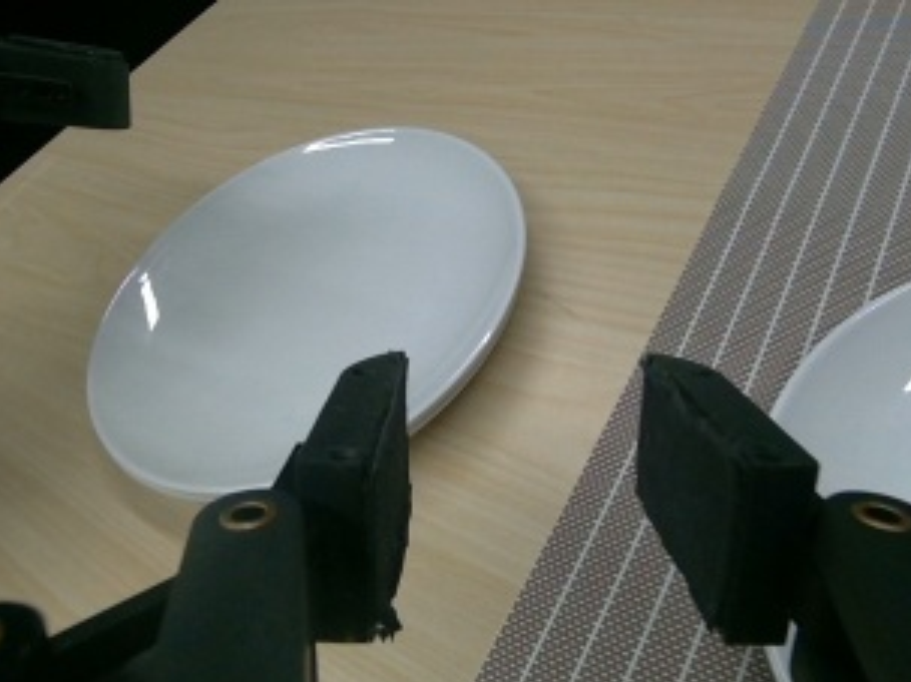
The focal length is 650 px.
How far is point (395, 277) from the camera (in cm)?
29.4
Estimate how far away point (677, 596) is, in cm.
18.4
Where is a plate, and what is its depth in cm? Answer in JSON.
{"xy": [344, 259], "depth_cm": 31.1}
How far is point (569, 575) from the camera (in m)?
0.197
